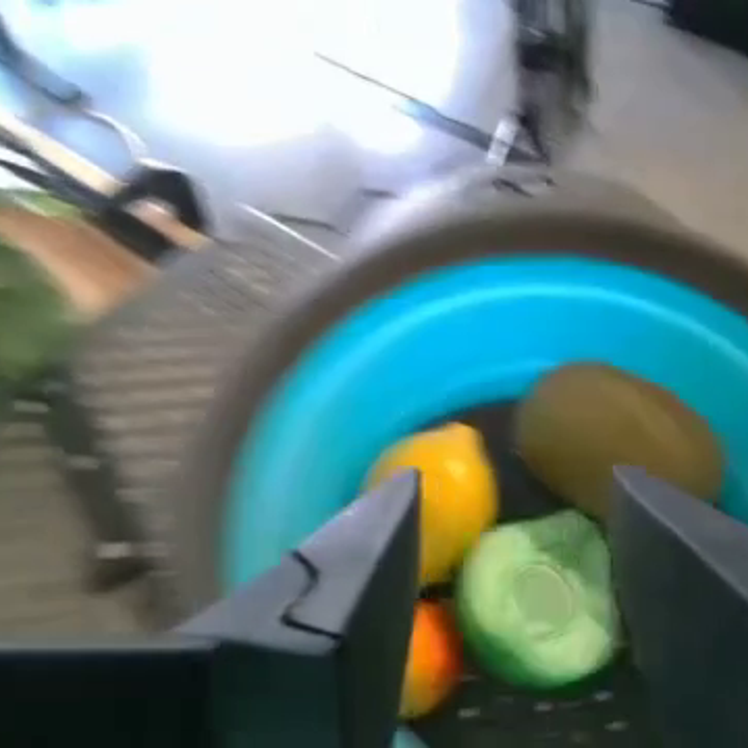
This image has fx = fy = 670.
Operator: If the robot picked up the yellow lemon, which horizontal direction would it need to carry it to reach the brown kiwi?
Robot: Right.
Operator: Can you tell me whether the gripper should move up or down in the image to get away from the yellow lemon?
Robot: Up.
